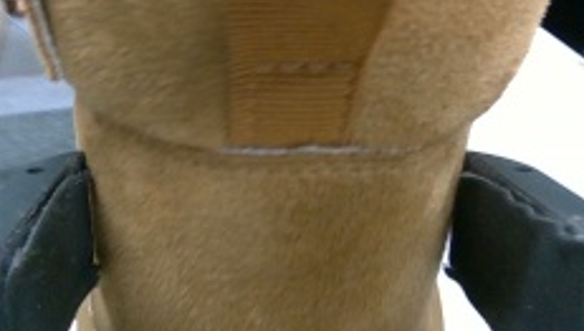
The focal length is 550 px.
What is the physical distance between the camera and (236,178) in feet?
0.222

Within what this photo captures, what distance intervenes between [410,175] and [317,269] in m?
0.018

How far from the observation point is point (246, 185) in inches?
2.68

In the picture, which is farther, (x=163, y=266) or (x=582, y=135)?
(x=582, y=135)

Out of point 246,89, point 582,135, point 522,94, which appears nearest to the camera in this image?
point 246,89

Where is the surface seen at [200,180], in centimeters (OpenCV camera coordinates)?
(-1.2, 0.2, 6.9)

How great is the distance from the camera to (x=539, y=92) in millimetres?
269

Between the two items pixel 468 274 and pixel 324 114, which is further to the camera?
pixel 468 274

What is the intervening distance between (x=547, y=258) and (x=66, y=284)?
2.75 inches

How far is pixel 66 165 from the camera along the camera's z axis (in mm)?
85

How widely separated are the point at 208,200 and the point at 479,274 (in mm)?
50

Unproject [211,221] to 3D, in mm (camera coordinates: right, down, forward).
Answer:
(-11, 7, 72)

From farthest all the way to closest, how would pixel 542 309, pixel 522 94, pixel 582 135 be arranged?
pixel 522 94
pixel 582 135
pixel 542 309

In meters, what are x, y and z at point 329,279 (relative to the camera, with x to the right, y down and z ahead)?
(0.005, 0.016, 0.078)

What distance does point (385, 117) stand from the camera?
2.57 inches

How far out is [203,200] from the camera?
0.070m

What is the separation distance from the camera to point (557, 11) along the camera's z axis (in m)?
1.520

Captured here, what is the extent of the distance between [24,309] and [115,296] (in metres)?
0.020

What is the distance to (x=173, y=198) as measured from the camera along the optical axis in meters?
0.071

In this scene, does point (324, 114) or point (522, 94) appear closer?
point (324, 114)

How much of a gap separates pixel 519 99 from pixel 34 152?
55.82 inches

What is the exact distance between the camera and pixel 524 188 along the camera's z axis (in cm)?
8.8
